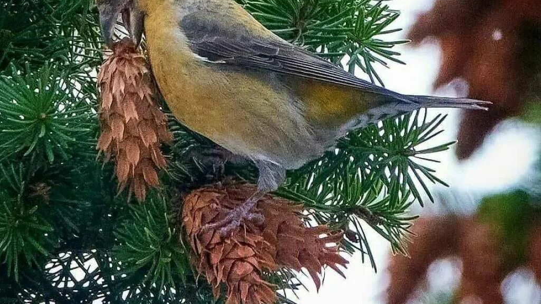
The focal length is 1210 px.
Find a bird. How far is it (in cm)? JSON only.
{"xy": [235, 66], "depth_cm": 47.6}
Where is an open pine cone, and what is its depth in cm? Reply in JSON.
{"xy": [131, 120], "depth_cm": 39.6}
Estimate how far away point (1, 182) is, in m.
0.396
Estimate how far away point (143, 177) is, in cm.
39.6
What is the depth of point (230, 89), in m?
0.471
